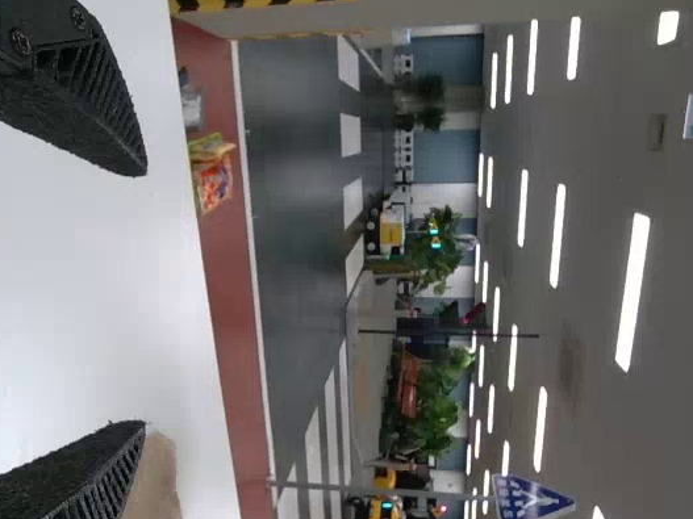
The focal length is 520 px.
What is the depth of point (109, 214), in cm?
43.7
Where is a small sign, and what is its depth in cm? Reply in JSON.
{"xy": [525, 505], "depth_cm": 319.9}
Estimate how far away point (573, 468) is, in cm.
564.3
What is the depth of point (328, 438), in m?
5.760
